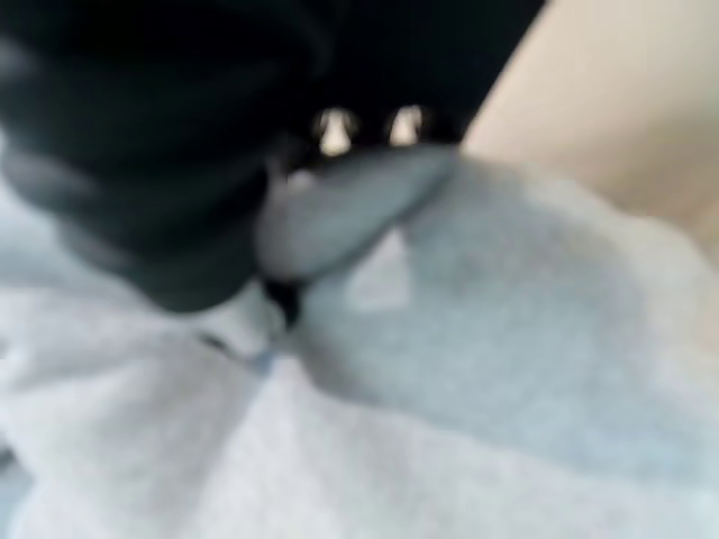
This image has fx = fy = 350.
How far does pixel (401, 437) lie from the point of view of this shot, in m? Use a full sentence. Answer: The camera is separated from pixel (401, 437) by 0.108 m.
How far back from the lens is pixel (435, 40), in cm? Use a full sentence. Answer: Looking through the camera, pixel (435, 40) is about 6.8 cm away.
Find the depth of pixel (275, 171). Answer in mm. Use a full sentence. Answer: Pixel (275, 171) lies at roughly 95 mm from the camera.
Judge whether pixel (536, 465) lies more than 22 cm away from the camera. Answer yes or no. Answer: no
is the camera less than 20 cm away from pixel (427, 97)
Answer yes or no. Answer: yes
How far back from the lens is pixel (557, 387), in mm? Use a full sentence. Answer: Pixel (557, 387) sits 110 mm from the camera.
